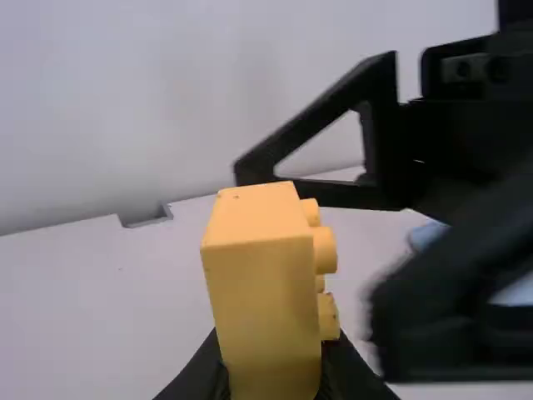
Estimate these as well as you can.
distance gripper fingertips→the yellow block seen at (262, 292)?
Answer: About 4.2 centimetres.
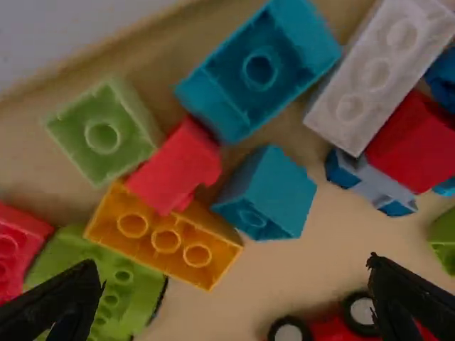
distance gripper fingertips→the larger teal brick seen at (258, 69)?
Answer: About 7.5 centimetres.
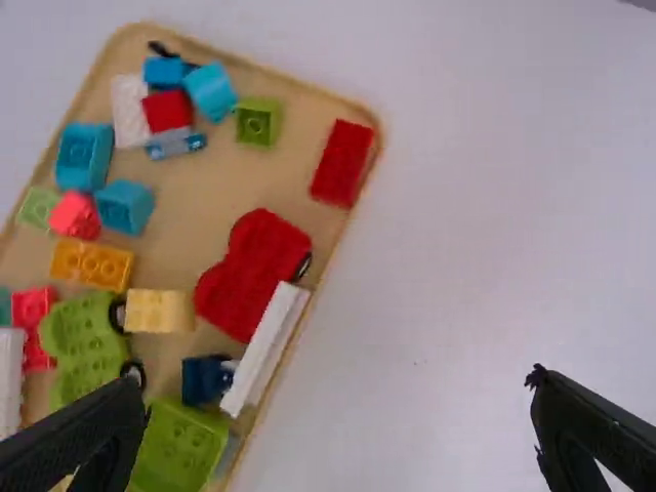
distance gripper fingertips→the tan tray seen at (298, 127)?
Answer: About 28.3 centimetres.
